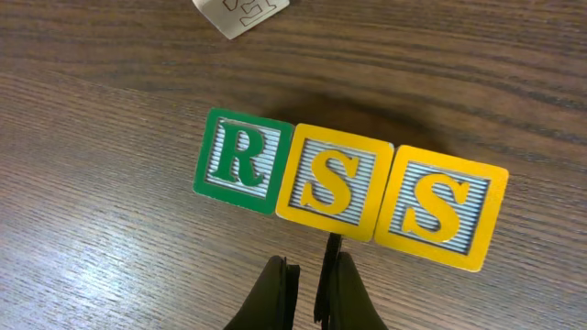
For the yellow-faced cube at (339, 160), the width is 3.0 cm.
